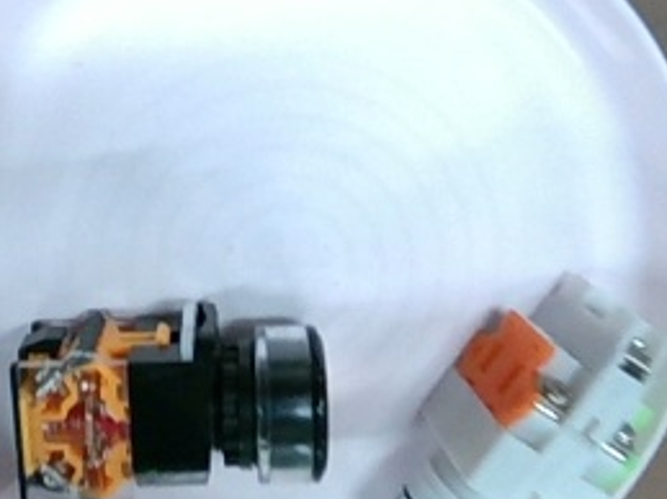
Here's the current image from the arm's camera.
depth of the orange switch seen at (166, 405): 207 mm
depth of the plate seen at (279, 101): 223 mm
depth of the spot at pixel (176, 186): 225 mm
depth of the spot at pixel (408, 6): 220 mm
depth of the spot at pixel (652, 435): 237 mm
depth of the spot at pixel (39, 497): 209 mm
